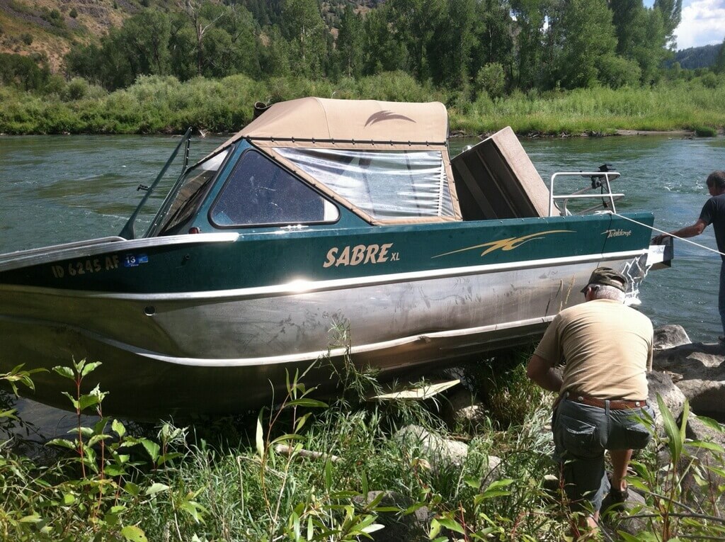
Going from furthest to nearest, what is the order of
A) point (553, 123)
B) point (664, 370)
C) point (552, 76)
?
point (552, 76)
point (553, 123)
point (664, 370)

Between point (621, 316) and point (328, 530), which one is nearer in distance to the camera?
point (328, 530)

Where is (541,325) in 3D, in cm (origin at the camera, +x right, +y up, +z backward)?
(161, -49, -580)

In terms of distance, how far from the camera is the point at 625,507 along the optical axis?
3664mm

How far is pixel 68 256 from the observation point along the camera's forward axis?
404cm

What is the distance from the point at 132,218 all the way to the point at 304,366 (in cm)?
214

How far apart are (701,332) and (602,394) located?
18.7ft

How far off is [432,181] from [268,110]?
1638 millimetres

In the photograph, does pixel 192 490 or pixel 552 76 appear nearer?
pixel 192 490

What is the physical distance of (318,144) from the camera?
203 inches

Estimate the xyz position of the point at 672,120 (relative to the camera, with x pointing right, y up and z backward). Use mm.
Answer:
(18563, 8995, -38875)

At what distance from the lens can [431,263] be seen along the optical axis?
504 centimetres

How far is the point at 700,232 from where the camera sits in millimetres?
6695

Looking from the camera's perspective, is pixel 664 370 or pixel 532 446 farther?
pixel 664 370

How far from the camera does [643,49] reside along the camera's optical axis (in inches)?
2815

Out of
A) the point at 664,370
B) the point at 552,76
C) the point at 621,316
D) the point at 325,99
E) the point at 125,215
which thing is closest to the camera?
the point at 621,316

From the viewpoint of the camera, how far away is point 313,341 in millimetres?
4676

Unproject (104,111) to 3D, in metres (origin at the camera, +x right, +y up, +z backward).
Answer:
(-18.41, 11.37, -46.28)

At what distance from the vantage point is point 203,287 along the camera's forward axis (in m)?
4.27

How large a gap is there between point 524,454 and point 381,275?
1684 millimetres

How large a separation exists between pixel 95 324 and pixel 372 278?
75.7 inches

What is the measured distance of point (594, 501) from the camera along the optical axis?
365cm

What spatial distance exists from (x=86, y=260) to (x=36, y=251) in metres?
0.44
